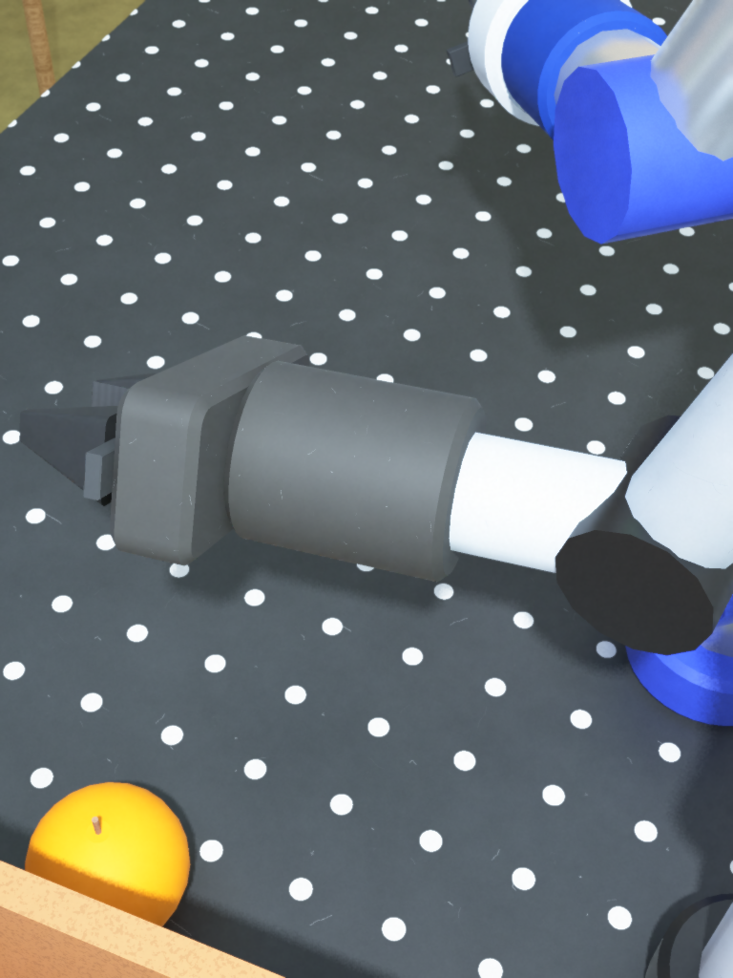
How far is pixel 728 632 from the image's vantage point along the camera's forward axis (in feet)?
1.846

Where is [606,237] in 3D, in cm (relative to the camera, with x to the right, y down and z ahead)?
(8.9, -9.3, 47.0)

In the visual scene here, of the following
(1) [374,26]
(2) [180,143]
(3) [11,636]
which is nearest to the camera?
(3) [11,636]

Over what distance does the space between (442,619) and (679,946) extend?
19.6 centimetres

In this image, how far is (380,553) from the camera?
427 millimetres

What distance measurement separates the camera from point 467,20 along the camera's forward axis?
1.000 meters

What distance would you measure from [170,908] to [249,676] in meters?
0.131

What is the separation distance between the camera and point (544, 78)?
527mm

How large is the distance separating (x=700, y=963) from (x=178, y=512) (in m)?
0.266

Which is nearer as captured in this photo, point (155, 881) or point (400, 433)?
point (400, 433)

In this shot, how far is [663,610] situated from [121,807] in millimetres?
227

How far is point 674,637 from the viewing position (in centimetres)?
41.1

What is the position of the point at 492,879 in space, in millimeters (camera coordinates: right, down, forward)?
(53, 166, 539)

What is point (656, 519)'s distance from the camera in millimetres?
382

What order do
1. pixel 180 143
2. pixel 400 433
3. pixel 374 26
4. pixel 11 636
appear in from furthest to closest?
1. pixel 374 26
2. pixel 180 143
3. pixel 11 636
4. pixel 400 433

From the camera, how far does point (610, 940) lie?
1.717 ft

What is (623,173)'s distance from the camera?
0.446 metres

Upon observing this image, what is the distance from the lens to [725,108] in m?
0.427

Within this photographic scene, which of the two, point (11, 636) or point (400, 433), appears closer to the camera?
point (400, 433)

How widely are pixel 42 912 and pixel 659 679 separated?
0.304 metres

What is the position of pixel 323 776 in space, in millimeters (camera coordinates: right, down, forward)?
(-20, 129, 568)

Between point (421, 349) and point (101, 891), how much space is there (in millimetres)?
386

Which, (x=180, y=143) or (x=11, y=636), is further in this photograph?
(x=180, y=143)
